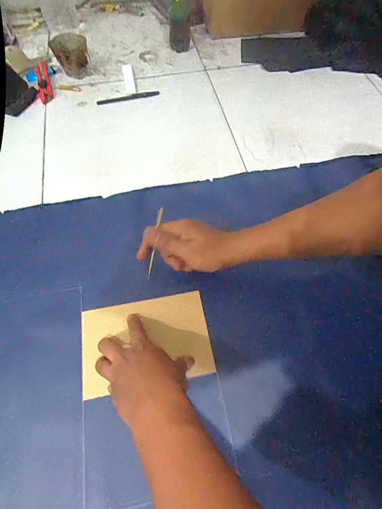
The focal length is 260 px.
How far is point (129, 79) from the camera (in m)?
0.646
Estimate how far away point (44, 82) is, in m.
0.620
